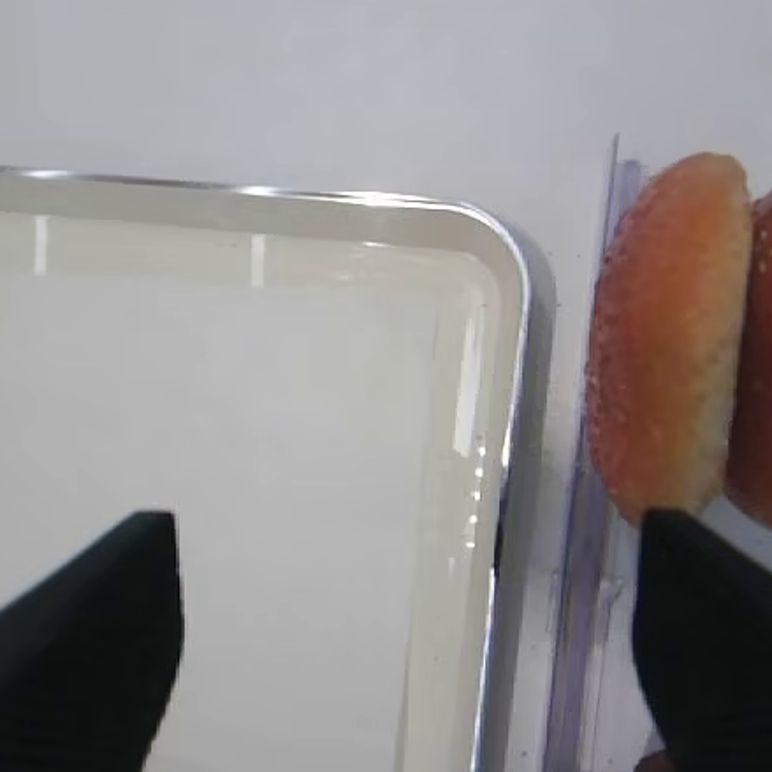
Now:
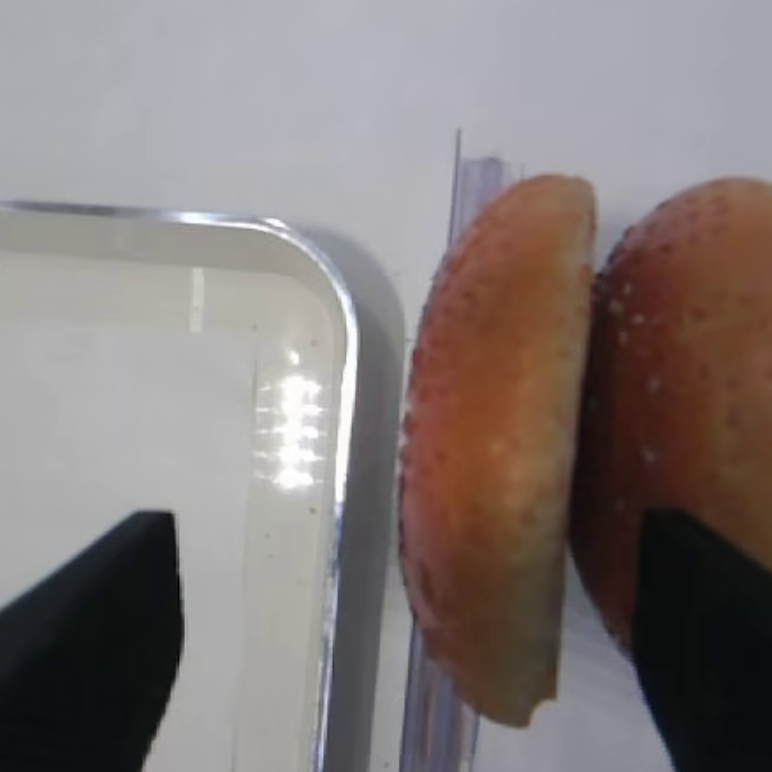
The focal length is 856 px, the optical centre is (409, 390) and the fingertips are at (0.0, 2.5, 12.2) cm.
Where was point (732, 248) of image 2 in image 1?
out of view
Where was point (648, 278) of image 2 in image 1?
out of view
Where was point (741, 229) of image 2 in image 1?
out of view
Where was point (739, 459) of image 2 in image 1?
out of view
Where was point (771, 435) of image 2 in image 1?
out of view
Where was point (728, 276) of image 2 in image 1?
out of view
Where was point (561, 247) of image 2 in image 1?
[728, 192]
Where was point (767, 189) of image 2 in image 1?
out of view
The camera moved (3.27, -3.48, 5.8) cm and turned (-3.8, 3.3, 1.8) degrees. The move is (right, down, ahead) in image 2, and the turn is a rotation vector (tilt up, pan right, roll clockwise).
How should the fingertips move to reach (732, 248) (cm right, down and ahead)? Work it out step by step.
In image 1: out of view, so can't triangulate
Depth: about 13.2 cm
Right of the camera = (x - centre x) * depth / focal length = (732 - 409) * 13.2 / 856 = 5.0 cm
Down from the camera = (y - centre y) * depth / focal length = (248 - 390) * 13.2 / 856 = -2.2 cm
Offset = (right, down, depth) - fingertips = (5.0, -2.2, 13.2) - (0.0, 2.5, 12.2) = (5.0, -4.7, 1.0) cm
Between the fingers? no
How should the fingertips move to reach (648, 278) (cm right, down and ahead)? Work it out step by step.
In image 1: out of view, so can't triangulate
Depth: about 14.1 cm
Right of the camera = (x - centre x) * depth / focal length = (648 - 409) * 14.1 / 856 = 3.9 cm
Down from the camera = (y - centre y) * depth / focal length = (278 - 390) * 14.1 / 856 = -1.8 cm
Offset = (right, down, depth) - fingertips = (3.9, -1.8, 14.1) - (0.0, 2.5, 12.2) = (3.9, -4.3, 1.9) cm
Between the fingers? no
